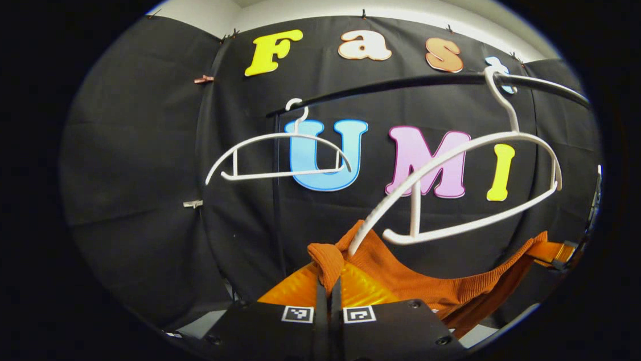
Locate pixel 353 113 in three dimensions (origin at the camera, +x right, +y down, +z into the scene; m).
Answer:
(0.126, -0.292, 0.644)

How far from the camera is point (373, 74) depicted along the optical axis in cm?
61.1

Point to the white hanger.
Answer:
[466,189]

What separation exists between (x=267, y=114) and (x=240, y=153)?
1.156 ft

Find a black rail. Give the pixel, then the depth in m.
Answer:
(420, 82), 0.179 m

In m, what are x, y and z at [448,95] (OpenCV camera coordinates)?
(0.540, -0.407, 0.550)

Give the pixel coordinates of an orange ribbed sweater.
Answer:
(420, 277)

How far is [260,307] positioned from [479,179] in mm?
847

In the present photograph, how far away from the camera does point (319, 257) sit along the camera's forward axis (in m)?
0.122

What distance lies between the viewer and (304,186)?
2.331 feet

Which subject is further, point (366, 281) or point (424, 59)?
point (424, 59)

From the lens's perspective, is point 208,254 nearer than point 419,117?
No

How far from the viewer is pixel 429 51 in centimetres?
52.3

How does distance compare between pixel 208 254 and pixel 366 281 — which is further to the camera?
pixel 208 254

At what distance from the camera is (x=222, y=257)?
85.7cm

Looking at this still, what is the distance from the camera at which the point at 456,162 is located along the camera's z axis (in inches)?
22.29

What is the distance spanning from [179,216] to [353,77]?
1.074 meters

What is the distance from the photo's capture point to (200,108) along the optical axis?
73.1 centimetres

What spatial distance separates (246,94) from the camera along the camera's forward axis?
71.5 centimetres

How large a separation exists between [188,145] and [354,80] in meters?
0.843
